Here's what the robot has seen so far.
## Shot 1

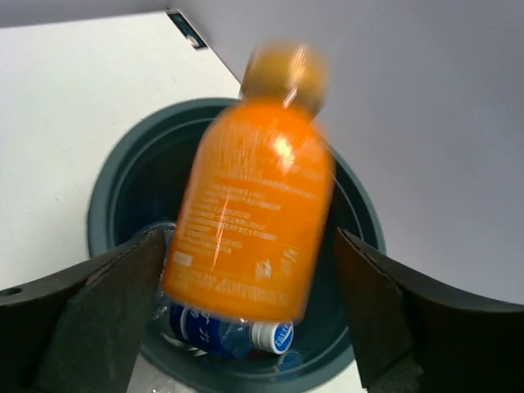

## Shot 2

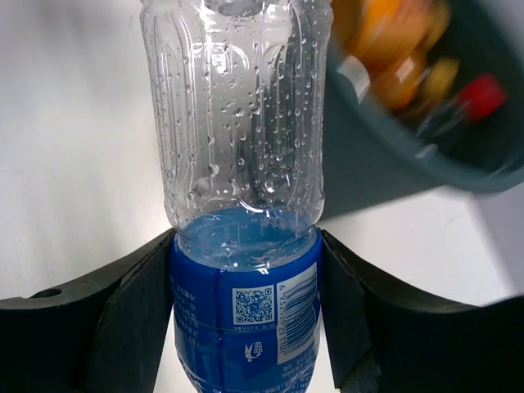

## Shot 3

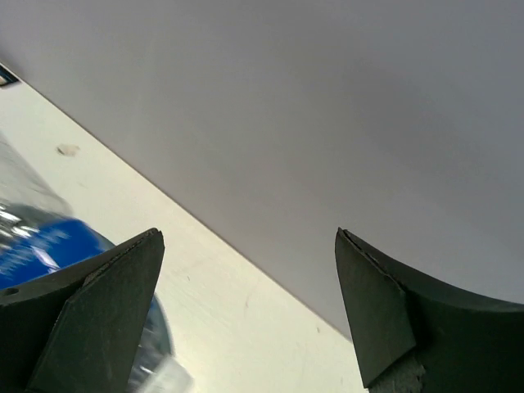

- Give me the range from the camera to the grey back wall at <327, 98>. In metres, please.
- 0.332m
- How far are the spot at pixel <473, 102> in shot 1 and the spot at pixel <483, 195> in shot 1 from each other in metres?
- 0.131m
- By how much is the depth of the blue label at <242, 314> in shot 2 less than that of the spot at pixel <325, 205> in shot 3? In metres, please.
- 0.306m
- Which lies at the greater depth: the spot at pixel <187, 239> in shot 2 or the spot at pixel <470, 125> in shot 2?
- the spot at pixel <470, 125> in shot 2
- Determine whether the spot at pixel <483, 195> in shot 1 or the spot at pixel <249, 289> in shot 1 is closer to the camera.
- the spot at pixel <249, 289> in shot 1
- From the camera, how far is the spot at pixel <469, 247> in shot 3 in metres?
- 0.355m
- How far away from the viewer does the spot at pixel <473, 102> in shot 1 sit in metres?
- 0.406m
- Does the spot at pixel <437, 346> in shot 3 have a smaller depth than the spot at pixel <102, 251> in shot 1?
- yes
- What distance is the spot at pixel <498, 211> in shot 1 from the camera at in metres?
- 0.439m
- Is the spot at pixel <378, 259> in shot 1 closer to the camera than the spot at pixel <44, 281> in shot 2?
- yes
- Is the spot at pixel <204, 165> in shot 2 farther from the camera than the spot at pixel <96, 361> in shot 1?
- yes
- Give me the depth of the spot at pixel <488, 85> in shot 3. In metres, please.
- 0.265m
